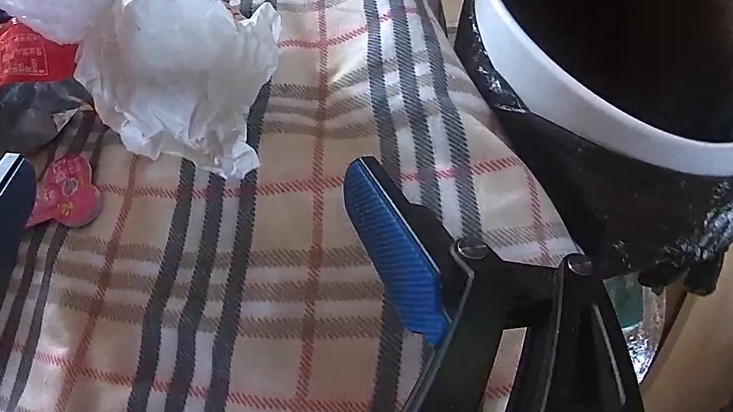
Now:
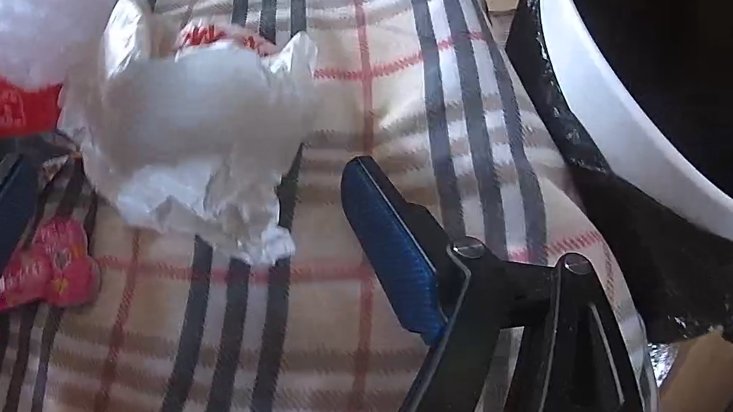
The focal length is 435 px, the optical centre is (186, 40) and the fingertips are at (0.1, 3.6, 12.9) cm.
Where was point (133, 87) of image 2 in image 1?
[135, 40]
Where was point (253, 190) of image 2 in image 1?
[228, 115]
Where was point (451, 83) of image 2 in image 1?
[388, 44]
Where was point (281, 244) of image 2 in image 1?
[248, 159]
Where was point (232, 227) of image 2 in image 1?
[211, 149]
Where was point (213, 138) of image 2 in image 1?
[196, 79]
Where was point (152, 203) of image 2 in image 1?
[147, 133]
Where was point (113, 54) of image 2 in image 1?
[122, 14]
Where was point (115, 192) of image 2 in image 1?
[118, 125]
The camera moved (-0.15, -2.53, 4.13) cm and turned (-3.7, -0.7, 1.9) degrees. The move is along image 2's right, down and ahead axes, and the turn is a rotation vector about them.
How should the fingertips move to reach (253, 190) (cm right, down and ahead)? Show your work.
Match in image 1: (228, 115)
Lens distortion: small
With the camera's turn undone = (228, 115) rotated by (3.7, 0.7, -1.9) degrees = (235, 85)
Parallax in y = 85 - 190 = -105 px
Pixels from centre = 85 - 40 = 45 px
Depth = (focal length * move down - pixels from centre * move ahead) / parallax = (435 * (-2.53) - 45 * 4.13) / (-105) = (-1100.55 - 185.85) / (-105) = -1286.4 / (-105) = 12.3 cm
Right of the camera ~ 2.0 cm
Down from the camera ~ 4.5 cm
Offset = (right, down, depth) - fingertips = (2.0, 4.5, 12.3) - (0.1, 3.6, 12.9) = (1.9, 0.9, -0.6) cm
Is that point where the fingertips would close? yes
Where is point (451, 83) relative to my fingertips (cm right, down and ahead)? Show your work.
Match in image 1: (388, 44)
Lens distortion: too large to triangulate
Estimated depth ~ 12.1 cm
Right of the camera ~ 8.6 cm
Down from the camera ~ 1.4 cm
Offset = (right, down, depth) - fingertips = (8.6, 1.4, 12.1) - (0.1, 3.6, 12.9) = (8.5, -2.2, -0.8) cm
Is that point where the fingertips would close? no
